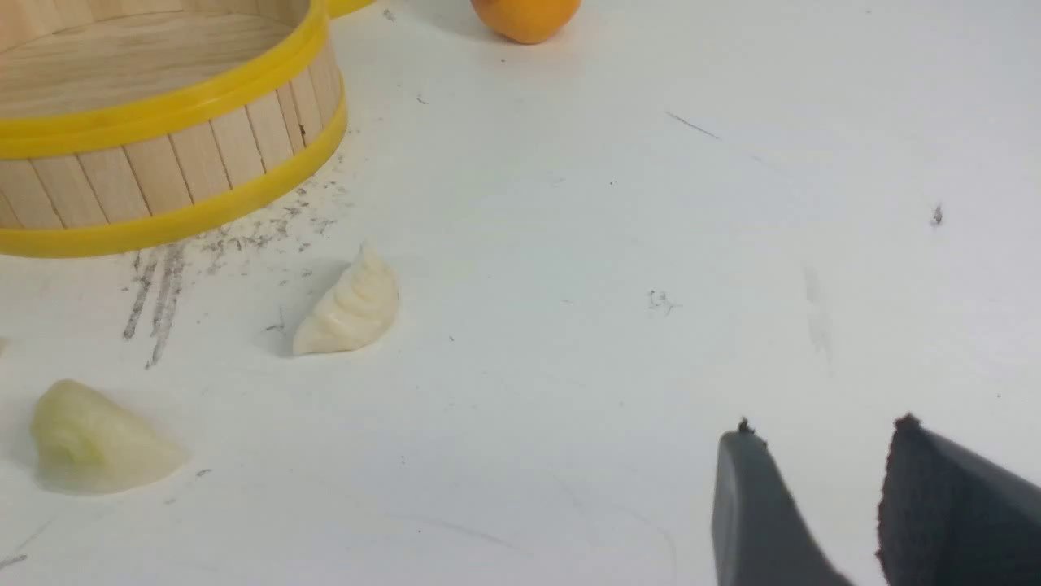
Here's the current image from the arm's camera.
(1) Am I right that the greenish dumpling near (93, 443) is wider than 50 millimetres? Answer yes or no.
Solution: No
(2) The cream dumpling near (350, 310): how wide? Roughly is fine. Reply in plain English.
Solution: Roughly 28 millimetres.
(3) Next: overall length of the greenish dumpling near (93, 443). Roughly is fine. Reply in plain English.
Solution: Probably 46 millimetres.
